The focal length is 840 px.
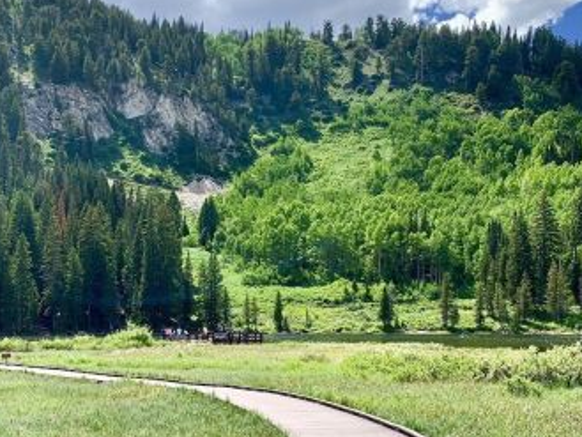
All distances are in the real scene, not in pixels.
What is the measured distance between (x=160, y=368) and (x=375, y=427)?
115 feet

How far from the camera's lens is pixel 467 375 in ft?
159

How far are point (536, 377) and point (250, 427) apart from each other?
2330cm

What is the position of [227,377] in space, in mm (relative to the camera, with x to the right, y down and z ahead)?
(-3748, 9347, 48981)

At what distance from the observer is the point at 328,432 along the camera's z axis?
2584 cm

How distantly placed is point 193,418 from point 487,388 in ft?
57.9

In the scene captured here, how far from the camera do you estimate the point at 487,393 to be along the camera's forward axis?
38471 millimetres

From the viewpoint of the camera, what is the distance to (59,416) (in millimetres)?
30486

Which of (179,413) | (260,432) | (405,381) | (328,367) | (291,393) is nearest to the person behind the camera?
(260,432)

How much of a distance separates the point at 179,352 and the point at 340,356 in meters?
15.2

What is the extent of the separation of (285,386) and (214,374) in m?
11.3

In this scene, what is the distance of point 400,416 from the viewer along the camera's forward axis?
29.3m

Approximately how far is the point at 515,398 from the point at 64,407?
18.9 m

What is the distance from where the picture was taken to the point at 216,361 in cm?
6584

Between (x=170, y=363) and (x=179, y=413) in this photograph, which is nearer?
(x=179, y=413)

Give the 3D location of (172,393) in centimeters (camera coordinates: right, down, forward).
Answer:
(-540, 799, 3785)

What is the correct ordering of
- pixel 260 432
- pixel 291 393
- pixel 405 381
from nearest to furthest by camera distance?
pixel 260 432 → pixel 291 393 → pixel 405 381

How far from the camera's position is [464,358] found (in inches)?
2083

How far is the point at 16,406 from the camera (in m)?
34.1

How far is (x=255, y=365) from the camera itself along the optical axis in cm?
6319

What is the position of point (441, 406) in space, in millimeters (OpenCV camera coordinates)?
(5666, 7129, 32450)

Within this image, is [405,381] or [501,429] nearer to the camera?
[501,429]

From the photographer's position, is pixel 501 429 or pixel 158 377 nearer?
pixel 501 429
